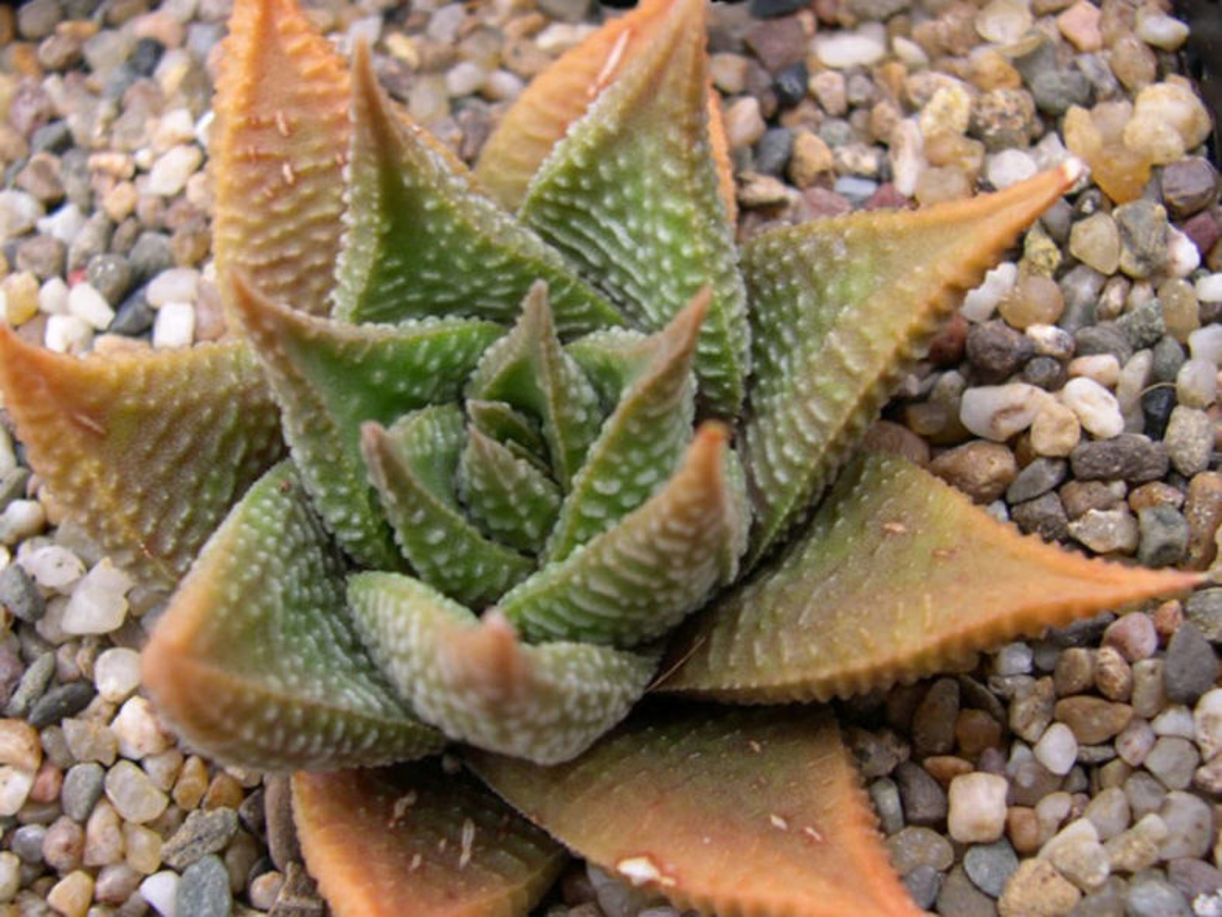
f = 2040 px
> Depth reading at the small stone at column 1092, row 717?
roughly 144 millimeters
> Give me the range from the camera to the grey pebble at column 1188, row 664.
roughly 143 millimeters
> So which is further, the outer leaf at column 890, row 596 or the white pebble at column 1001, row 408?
the white pebble
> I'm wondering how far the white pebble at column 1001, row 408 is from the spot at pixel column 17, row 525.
roughly 79 millimeters
